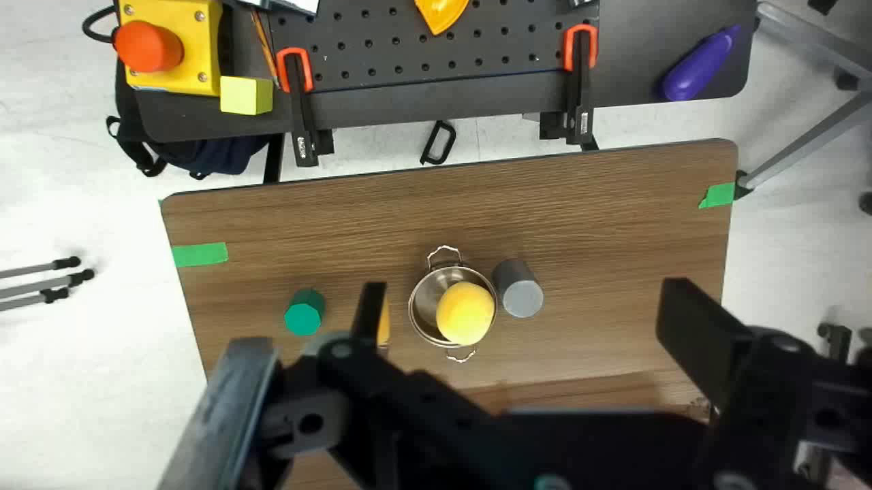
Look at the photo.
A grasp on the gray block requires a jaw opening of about 4 centimeters.
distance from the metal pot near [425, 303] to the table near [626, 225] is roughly 25 centimeters
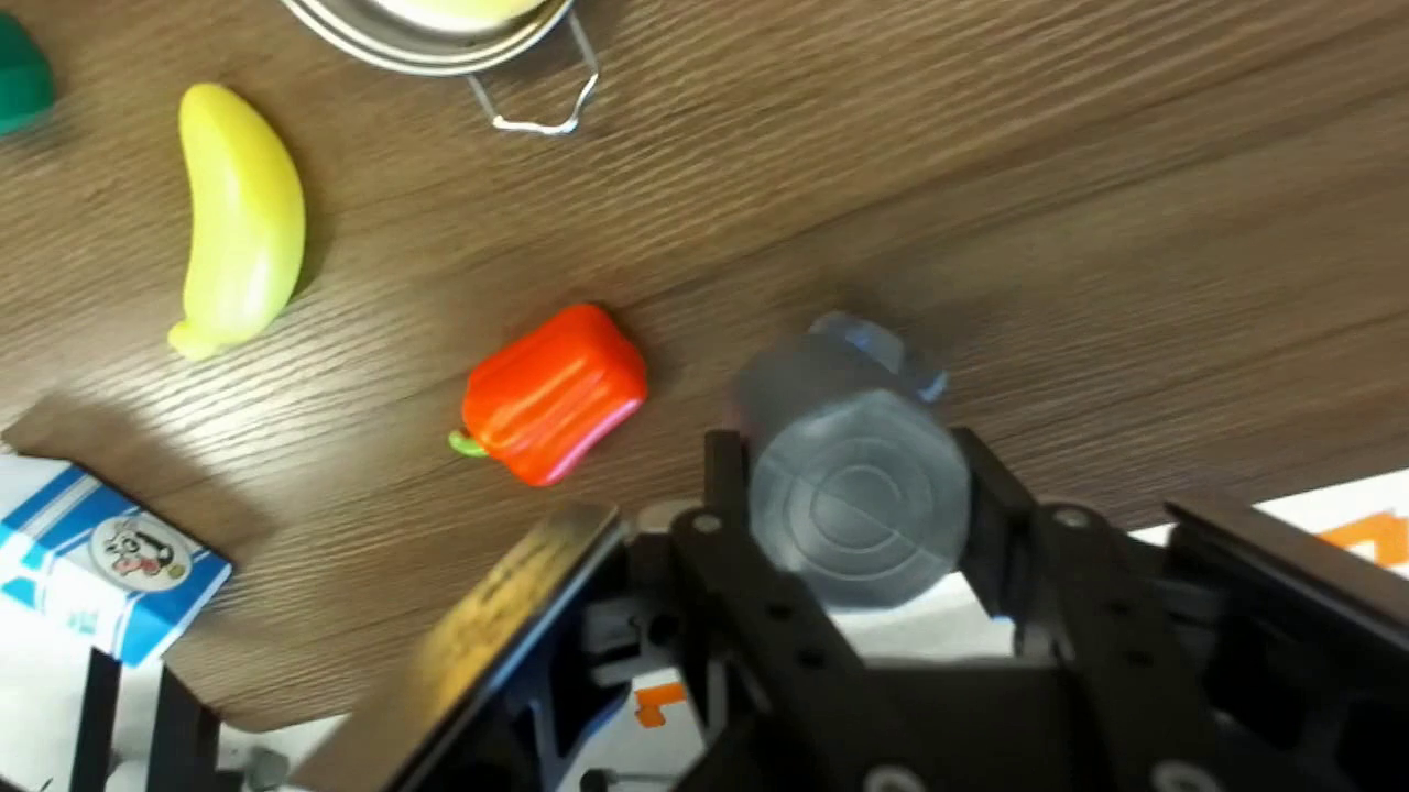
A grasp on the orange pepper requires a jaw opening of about 6 centimeters.
